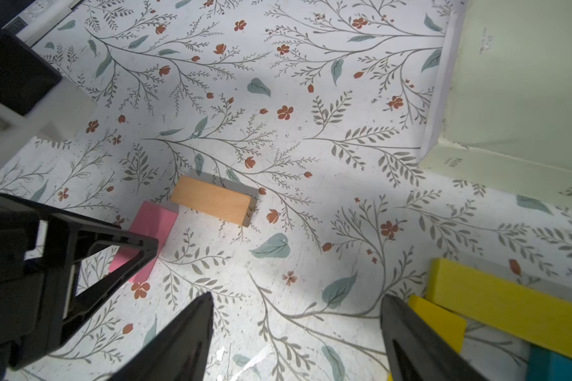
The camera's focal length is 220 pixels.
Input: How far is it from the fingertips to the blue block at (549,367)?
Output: 0.155 m
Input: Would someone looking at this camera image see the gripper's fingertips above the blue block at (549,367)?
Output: yes
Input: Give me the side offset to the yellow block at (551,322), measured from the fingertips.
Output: 0.151 m right
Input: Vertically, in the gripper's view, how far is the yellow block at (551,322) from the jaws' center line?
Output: 0.039 m down
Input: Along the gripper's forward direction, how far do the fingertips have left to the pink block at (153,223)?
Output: 0.093 m
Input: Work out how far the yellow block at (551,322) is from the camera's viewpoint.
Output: 0.130 m
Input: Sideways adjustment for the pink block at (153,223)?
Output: 0.130 m left
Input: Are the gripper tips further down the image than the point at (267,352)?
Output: no
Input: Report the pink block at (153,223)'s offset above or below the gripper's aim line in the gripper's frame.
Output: 0.026 m down
